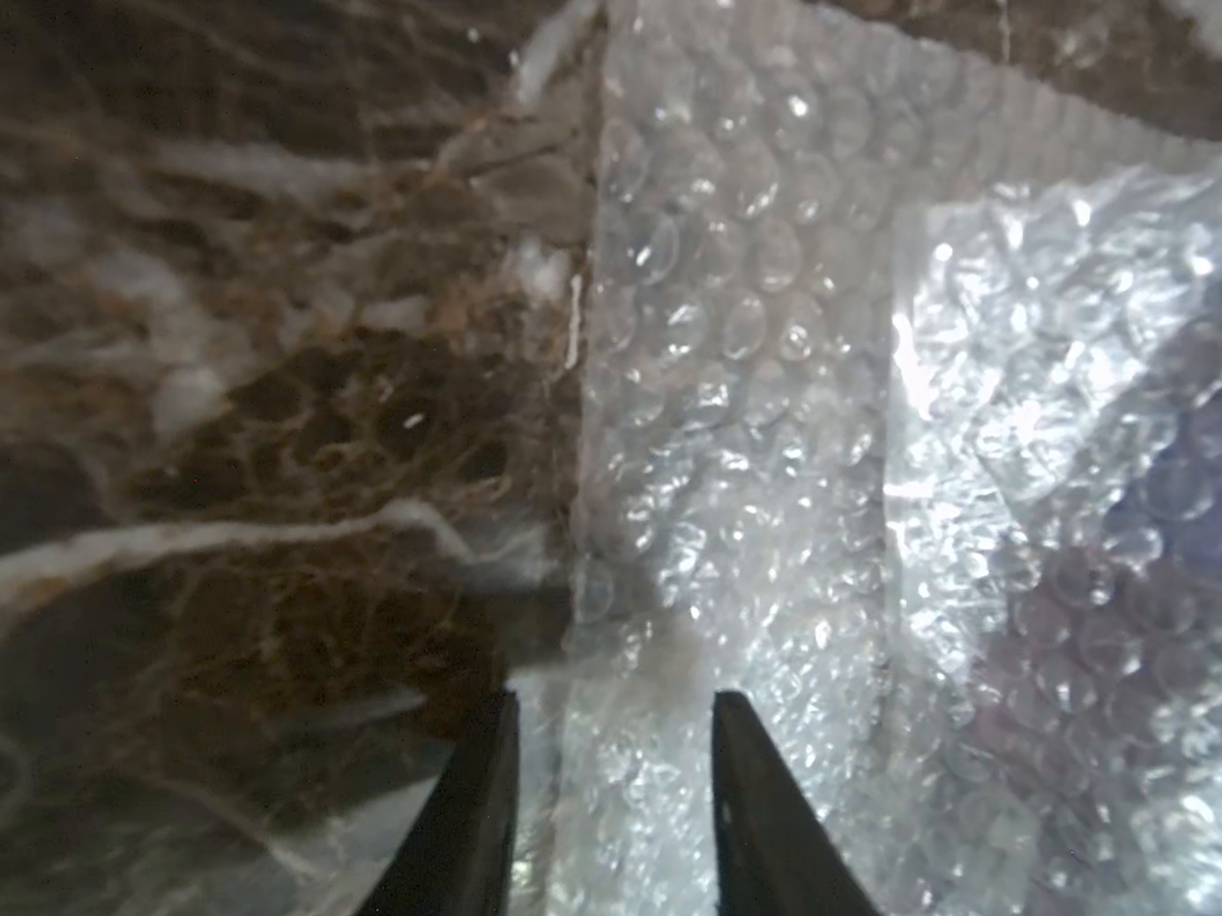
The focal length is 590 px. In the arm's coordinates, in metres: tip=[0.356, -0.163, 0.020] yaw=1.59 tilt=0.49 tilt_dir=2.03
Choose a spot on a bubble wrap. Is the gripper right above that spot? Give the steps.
Bubble wrap: pixel (735, 318)
Where the gripper would land: (591, 686)
Gap right in the picture ≈ 0.025 m
Gap up in the picture ≈ 0.060 m
Picture right, in the arm's axes = (cos(yaw), sin(yaw)) = (cos(1.59), sin(1.59)) = (-0.019, 1.000)
Picture up, in the arm's axes = (-sin(yaw), cos(yaw)) = (-1.000, -0.019)
Move = gap right × picture right + gap up × picture up = 0.025 × (-0.019, 1.000) + 0.060 × (-1.000, -0.019) = (-0.060, 0.024) m
Goal = tip + move = (0.356, -0.163) + (-0.060, 0.024) = (0.296, -0.139) m
Distance to move = √((-0.060)² + 0.024²) = 0.065 m
Lined up (within 0.02 m)? 0.065 ≥ 0.02, so no
